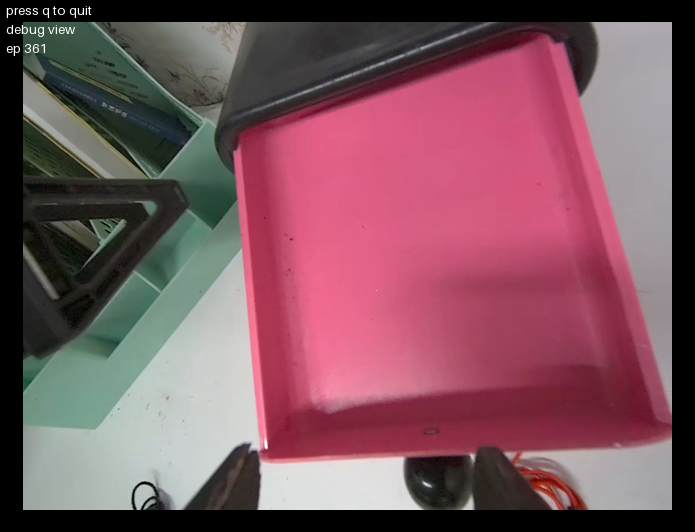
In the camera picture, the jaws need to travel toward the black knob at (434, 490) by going down.
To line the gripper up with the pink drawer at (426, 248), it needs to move 3 centimeters to the right.
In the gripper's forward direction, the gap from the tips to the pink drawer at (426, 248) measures 11 centimeters.
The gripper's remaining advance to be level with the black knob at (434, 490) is 3 centimeters.
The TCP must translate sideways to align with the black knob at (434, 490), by 3 centimeters to the right.
